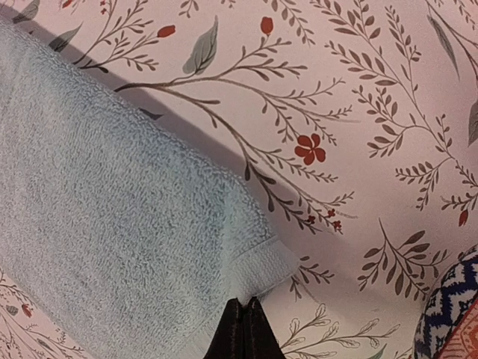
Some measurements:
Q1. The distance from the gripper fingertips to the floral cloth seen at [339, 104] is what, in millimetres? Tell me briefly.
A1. Looks like 99 millimetres.

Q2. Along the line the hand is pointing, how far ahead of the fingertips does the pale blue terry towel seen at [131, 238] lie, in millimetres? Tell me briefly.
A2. Looks like 30 millimetres.

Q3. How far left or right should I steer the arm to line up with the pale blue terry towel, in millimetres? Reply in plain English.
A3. For the pale blue terry towel: 55 millimetres to the left.

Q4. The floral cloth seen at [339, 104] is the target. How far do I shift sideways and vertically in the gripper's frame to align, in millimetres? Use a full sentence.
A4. Move the gripper 45 millimetres to the right and 71 millimetres up.

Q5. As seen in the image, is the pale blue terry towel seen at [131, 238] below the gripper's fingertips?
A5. No.

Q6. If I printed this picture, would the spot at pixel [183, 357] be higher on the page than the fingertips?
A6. No.

